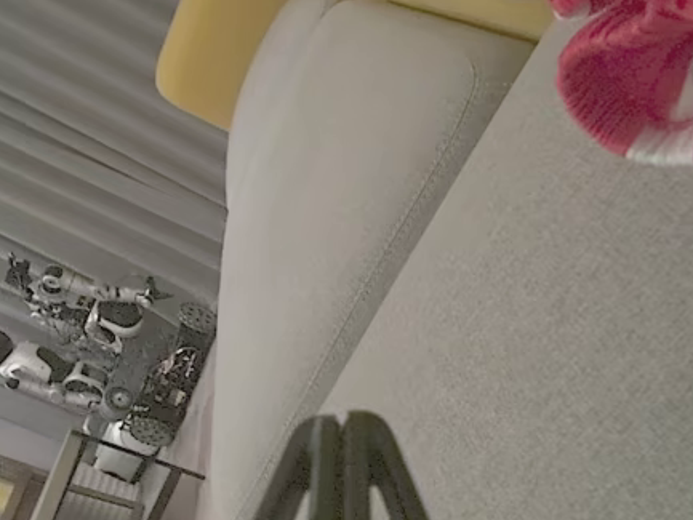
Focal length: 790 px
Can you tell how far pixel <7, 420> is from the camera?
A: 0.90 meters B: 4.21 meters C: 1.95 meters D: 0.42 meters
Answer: B
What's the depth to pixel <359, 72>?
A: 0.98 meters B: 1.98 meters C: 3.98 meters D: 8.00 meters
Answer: A
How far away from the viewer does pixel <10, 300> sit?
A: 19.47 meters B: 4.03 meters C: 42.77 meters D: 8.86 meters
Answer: B
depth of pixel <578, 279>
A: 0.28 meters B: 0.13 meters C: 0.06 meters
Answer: A
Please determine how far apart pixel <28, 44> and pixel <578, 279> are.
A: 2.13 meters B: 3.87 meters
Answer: B
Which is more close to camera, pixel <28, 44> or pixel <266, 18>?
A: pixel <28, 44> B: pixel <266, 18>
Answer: B
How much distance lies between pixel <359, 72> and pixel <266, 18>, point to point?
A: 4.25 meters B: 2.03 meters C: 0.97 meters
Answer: B
